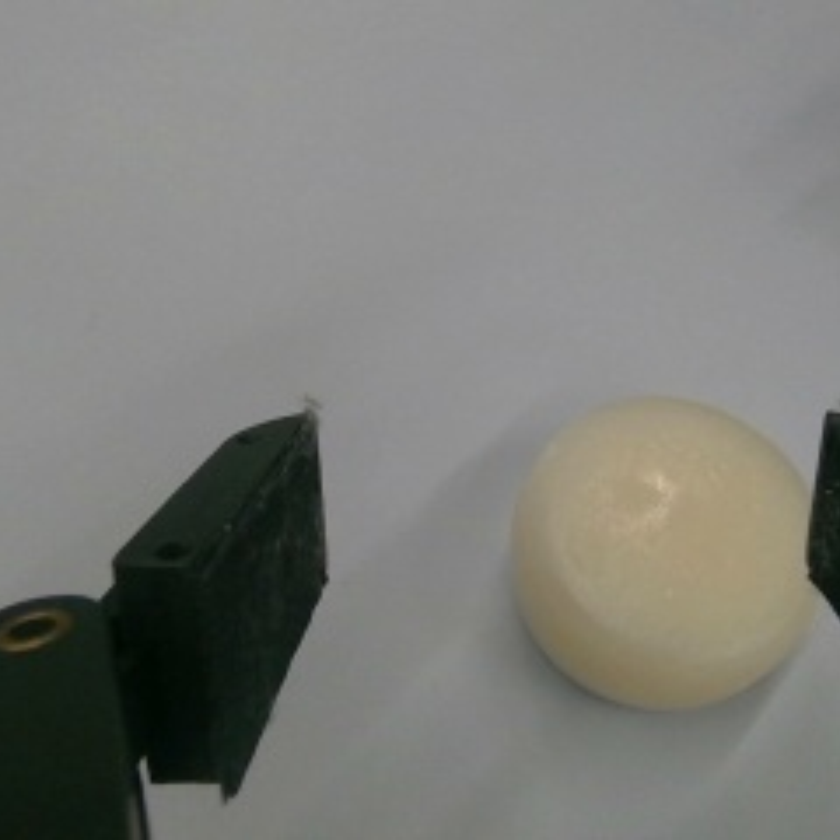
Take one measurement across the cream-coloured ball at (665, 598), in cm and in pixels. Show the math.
True size ≈ 6.5 cm
Endpoints: (665, 400), (665, 708)
Size in pixels = 708 - 400 = 308 px
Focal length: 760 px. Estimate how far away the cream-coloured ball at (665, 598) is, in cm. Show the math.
Depth = focal length * true size / size in pixels = 760 * 6.5 / 308 = 16.0 cm
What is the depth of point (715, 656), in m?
0.15
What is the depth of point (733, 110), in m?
0.29
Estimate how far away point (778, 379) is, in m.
0.22
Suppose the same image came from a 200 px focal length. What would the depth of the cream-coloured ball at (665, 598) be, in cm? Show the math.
Depth = focal length * true size / size in pixels = 200 * 6.5 / 308 = 4.2 cm
